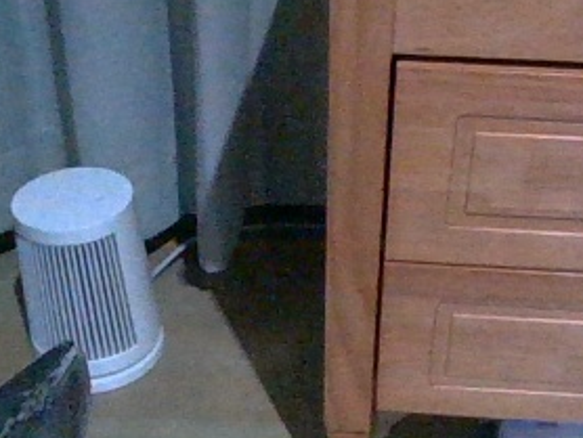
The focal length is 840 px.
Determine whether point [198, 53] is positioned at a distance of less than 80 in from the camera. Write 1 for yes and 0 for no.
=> 1
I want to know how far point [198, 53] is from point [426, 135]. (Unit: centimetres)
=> Just about 36.6 cm.
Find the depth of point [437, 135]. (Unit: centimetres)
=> 50.6 cm.
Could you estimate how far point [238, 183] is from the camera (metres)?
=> About 0.878 m from the camera.
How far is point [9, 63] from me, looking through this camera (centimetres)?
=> Maybe 85.7 cm.
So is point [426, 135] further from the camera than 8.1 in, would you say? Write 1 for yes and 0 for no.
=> 1
